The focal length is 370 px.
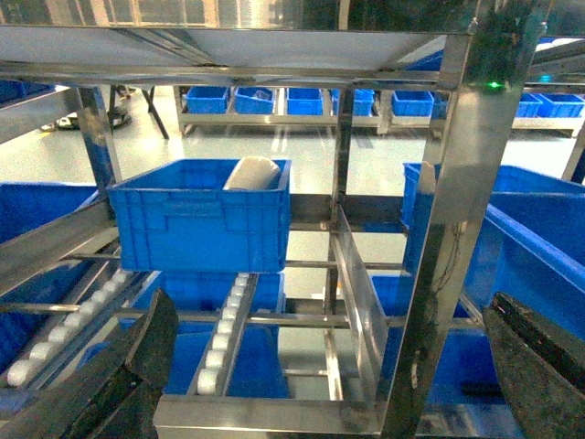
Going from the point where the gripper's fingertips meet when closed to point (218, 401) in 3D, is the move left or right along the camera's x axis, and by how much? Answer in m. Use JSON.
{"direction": "left", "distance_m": 0.104}

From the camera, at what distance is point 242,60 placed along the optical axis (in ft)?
1.297

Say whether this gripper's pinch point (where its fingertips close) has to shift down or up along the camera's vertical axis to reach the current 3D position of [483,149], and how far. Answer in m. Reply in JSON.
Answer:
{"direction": "up", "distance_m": 0.071}

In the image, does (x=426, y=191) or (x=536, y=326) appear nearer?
(x=536, y=326)

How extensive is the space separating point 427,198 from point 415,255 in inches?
2.03

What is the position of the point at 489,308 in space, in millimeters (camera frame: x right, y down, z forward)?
(53, 23, 102)

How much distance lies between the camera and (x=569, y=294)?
1.289 ft

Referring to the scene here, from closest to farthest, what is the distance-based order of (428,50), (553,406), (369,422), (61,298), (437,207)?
(553,406) → (437,207) → (428,50) → (369,422) → (61,298)

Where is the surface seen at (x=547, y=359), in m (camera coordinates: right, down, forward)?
(0.054, 0.029, 0.079)

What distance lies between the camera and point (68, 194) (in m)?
1.200

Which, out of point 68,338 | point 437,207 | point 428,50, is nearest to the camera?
point 437,207

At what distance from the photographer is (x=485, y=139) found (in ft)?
0.745

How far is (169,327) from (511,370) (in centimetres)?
8.6

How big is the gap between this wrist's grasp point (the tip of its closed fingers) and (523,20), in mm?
195

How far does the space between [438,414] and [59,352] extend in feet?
1.646

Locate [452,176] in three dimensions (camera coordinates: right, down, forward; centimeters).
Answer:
(9.9, -3.2, 24.0)

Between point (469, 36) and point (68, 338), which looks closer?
point (469, 36)

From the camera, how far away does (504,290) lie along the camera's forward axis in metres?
0.525

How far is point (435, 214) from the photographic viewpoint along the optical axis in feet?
0.833

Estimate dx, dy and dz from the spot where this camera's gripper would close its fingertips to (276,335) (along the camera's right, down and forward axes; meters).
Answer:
(-0.083, 0.315, 1.032)

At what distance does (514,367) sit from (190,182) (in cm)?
106.4

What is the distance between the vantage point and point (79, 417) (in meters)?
0.062

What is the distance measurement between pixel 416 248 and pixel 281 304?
92.2cm

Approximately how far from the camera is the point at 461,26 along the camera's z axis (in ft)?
0.645

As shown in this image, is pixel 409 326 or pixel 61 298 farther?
pixel 61 298

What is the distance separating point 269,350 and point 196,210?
50.4 cm

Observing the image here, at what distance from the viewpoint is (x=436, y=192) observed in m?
0.246
